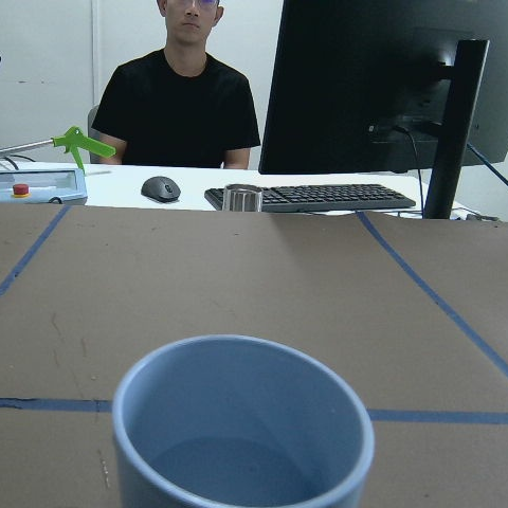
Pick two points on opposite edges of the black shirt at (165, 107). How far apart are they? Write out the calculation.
Actual span ≈ 49.2 cm
Opposite edges: (100, 105), (255, 111)
Apparent span = √((255 - 100)² + (111 - 105)²) = 155 px
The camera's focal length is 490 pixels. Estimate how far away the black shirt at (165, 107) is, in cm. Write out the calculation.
Depth = focal length · actual span / apparent span = 490 · 49.2 / 155 = 155.5 cm
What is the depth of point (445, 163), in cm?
73.0
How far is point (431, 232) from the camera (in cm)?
62.3
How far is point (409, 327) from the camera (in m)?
0.404
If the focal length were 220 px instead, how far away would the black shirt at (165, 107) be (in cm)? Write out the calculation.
Depth = focal length · actual span / apparent span = 220 · 49.2 / 155 = 69.8 cm
